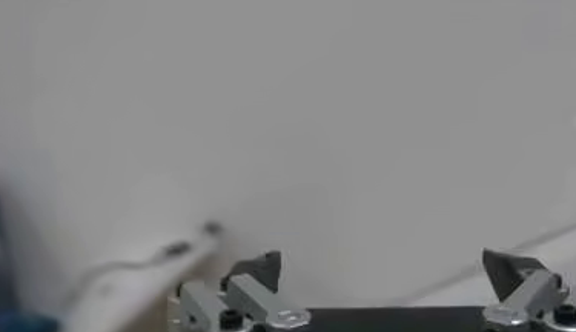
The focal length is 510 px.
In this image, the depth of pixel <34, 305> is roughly 81.5 cm.
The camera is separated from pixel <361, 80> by 63.1 cm.
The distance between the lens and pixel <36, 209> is 77.9 cm.
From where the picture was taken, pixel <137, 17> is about 68.1 cm away.
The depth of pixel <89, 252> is 77.4 cm.
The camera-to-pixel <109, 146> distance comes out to 73.1 cm.
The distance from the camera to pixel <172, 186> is 72.3 cm.
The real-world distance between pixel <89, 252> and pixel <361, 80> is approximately 46.3 cm.
